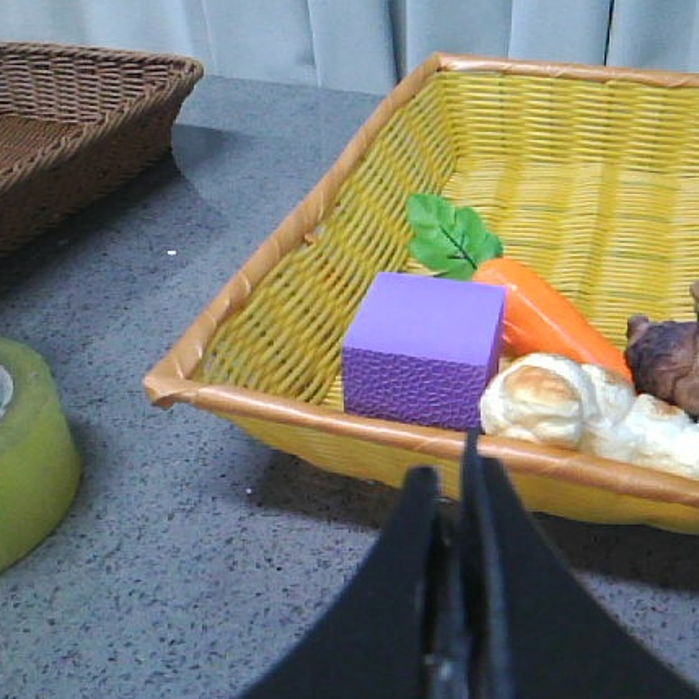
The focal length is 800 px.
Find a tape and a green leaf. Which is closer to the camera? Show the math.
Tape: at (2, 461), depth ≈ 30.2 cm
Green leaf: at (452, 243), depth ≈ 42.9 cm
Comparison: 30.2 < 42.9
Closer to the camera: tape
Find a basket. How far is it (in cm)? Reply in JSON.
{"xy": [633, 184], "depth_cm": 58.2}
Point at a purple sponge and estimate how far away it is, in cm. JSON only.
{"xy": [422, 339], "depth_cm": 32.1}
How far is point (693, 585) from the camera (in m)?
0.310
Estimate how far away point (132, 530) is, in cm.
33.2
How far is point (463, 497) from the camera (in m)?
0.101
